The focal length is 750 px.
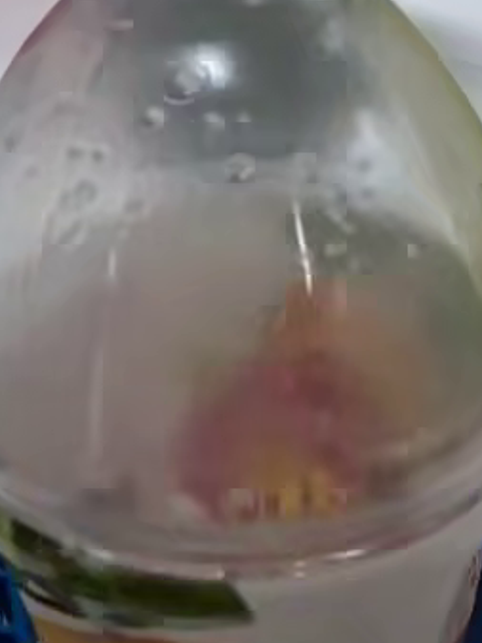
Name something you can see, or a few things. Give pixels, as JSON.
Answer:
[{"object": "plastic bottle", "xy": [237, 357]}]

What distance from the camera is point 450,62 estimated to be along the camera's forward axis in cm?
43.2

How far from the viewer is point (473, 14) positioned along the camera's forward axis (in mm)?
475

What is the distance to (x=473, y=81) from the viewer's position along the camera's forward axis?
41.1cm

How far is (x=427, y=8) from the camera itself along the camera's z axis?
492mm
